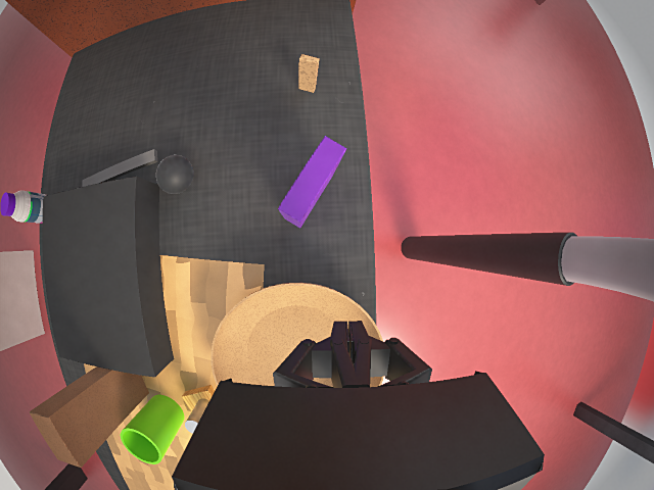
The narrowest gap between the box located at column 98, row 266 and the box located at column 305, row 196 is 15 cm.
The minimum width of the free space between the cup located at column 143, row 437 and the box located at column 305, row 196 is 28 cm.
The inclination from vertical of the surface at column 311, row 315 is 90°.
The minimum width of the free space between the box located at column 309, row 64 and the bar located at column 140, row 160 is 19 cm.
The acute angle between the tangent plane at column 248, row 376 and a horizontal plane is 31°.
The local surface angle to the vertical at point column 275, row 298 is 51°.
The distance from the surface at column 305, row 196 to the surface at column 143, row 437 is 35 cm.
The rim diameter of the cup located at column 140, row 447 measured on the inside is 5 cm.
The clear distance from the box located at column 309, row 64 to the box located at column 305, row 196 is 10 cm.
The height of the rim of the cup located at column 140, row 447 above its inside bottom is 8 cm.
